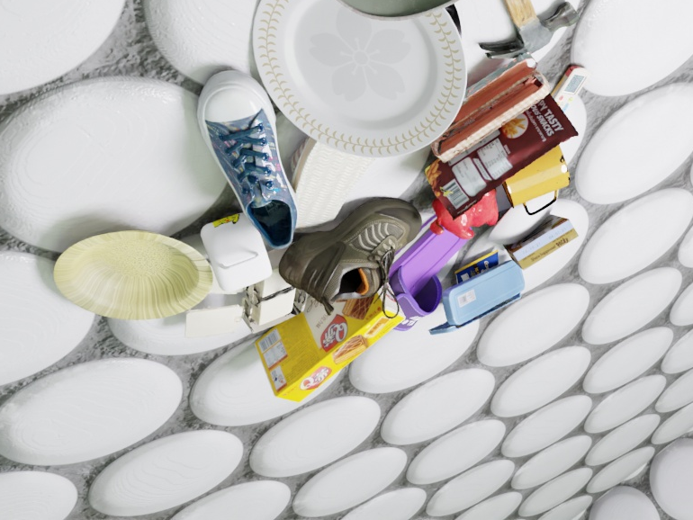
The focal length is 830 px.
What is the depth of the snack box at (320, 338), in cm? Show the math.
Edge pixels: (269, 382), (387, 288)
Real size parallel to the image plane ≈ 23.6 cm
Size in pixels = √((387 − 269)² + (382 − 288)²) = 151 px
Distance = focal length × real size / size in pixels = 830 × 23.6 / 151 = 129.7 cm
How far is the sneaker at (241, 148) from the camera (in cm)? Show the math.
Edge pixels: (211, 76), (292, 239)
Real size parallel to the image plane ≈ 21.3 cm
Size in pixels = √((292 − 211)² + (239 − 76)²) = 182 px
Distance = focal length × real size / size in pixels = 830 × 21.3 / 182 = 97.1 cm
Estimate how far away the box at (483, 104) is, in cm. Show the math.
Edge pixels: (431, 148), (540, 73)
Real size parallel to the image plane ≈ 17.7 cm
Size in pixels = √((540 − 431)² + (148 − 73)²) = 132 px
Distance = focal length × real size / size in pixels = 830 × 17.7 / 132 = 111.3 cm
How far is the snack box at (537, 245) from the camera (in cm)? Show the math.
Edge pixels: (512, 260), (570, 221)
Real size parallel to the image plane ≈ 11.4 cm
Size in pixels = √((570 − 512)² + (260 − 221)²) = 70 px
Distance = focal length × real size / size in pixels = 830 × 11.4 / 70 = 135.2 cm
